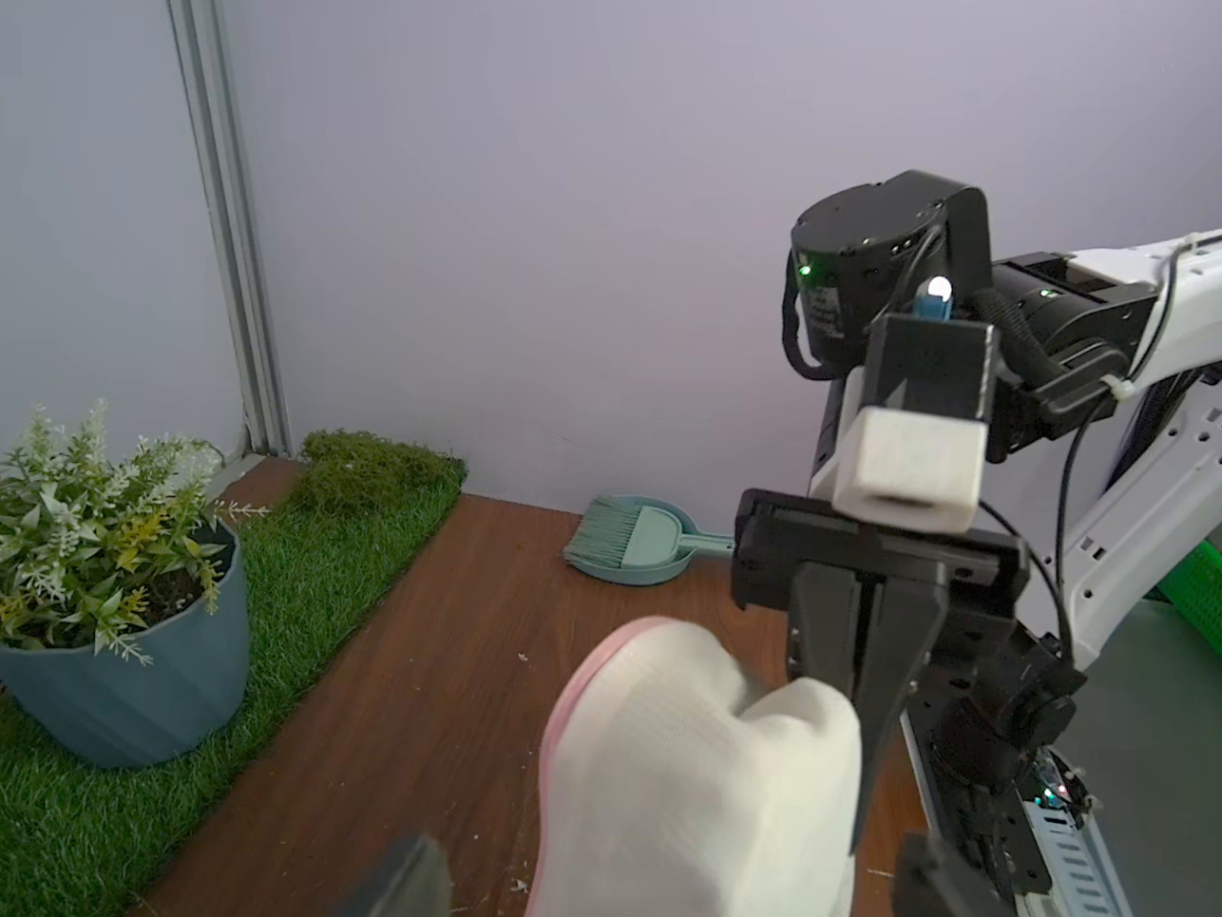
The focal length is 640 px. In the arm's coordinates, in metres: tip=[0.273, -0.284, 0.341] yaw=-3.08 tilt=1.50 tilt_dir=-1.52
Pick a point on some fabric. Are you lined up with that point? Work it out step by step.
Fabric: at (689, 902)
Going straight down, the gripper lands: below the picture
Gap right in the picture ≈ 0.010 m
Gap up in the picture ≈ 0.013 m
Picture right, in the arm's axes = (cos(yaw), sin(yaw)) = (cos(-3.08), sin(-3.08)) = (-0.998, -0.062)
Picture up, in the arm's axes = (-sin(yaw), cos(yaw)) = (0.062, -0.998)
Move = gap right * picture right + gap up * picture up = 0.010 * (-0.998, -0.062) + 0.013 * (0.062, -0.998) = (-0.009, -0.014) m
Target = tip + move = (0.273, -0.284) + (-0.009, -0.014) = (0.264, -0.298) m
Distance to move = sqrt((-0.009)^2 + (-0.014)^2) = 0.017 m
Lined up (within 0.02 m)? 0.017 < 0.02, so yes
